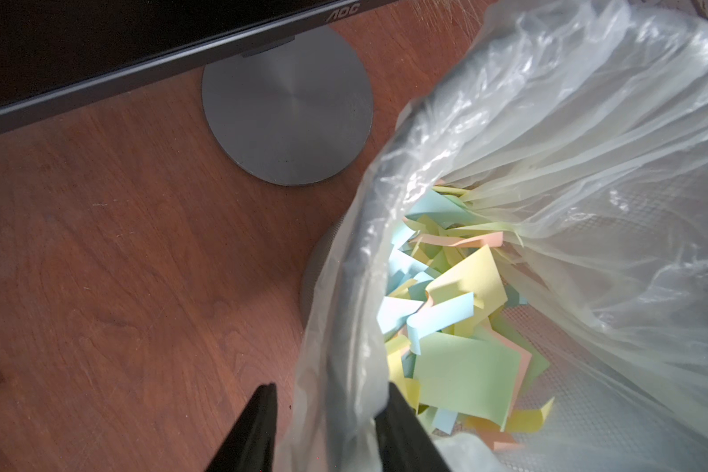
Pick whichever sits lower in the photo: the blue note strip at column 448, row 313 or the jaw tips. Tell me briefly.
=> In the photo, the jaw tips appear lower than the blue note strip at column 448, row 313.
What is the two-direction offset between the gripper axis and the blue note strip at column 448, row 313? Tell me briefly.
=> Go 86 millimeters to the right and 66 millimeters down.
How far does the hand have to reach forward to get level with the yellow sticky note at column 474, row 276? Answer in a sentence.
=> The approach depth from the fingertips to the yellow sticky note at column 474, row 276 is about 130 millimeters.
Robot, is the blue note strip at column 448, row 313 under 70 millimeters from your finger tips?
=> no
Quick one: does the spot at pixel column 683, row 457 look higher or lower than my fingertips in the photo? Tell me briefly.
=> In the photo, the spot at pixel column 683, row 457 appears lower than the fingertips.
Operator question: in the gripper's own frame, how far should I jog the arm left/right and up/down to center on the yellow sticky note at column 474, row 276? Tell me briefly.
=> You'd move 115 millimeters to the right and 57 millimeters down.
